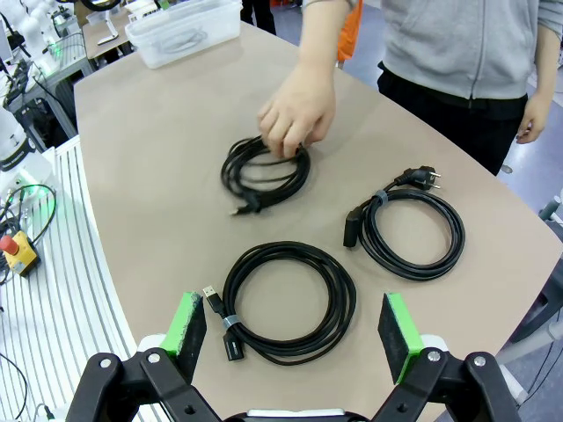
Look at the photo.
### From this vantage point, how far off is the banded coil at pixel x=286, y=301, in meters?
0.378 m

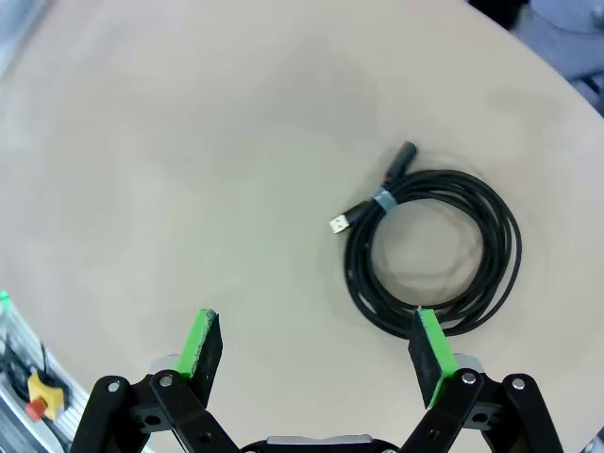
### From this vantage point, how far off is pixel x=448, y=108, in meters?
0.255 m

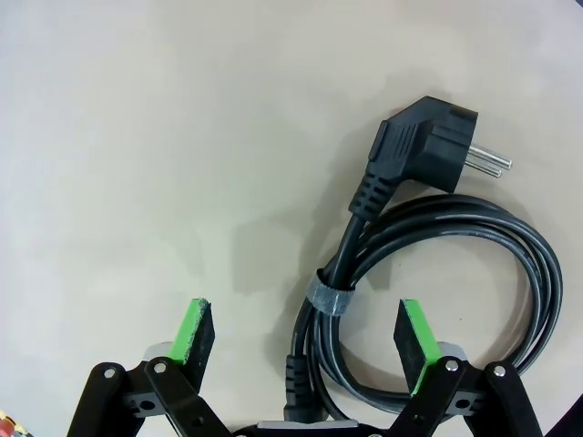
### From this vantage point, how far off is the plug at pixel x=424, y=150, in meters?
0.119 m

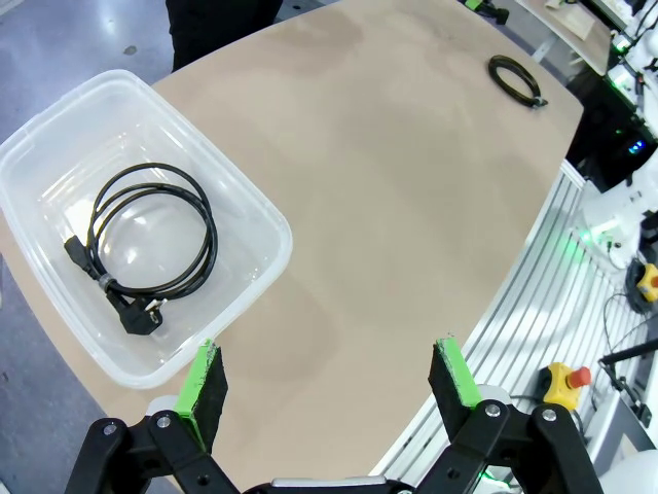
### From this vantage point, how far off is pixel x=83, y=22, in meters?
1.644 m

